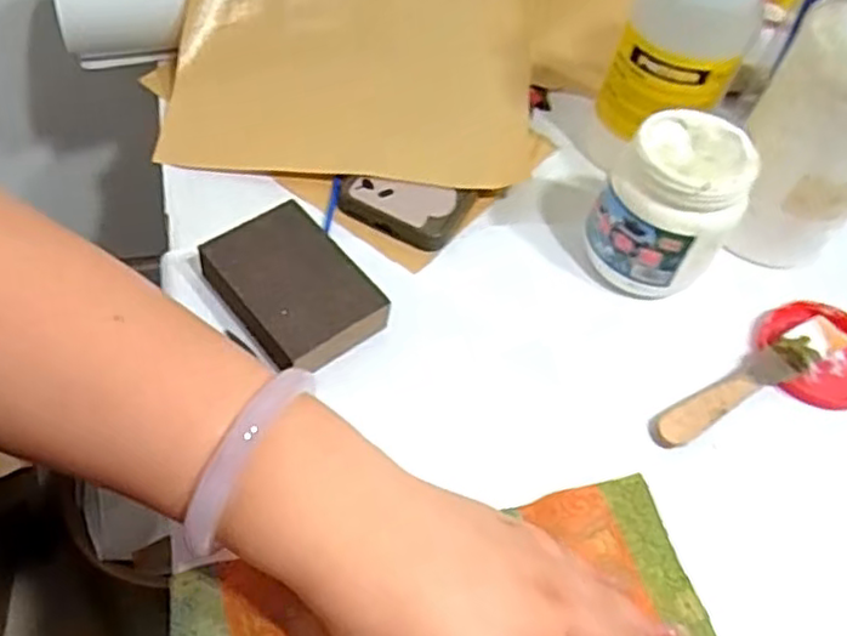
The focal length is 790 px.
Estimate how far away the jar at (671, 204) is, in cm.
47.1
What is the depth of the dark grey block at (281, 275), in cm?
45.8
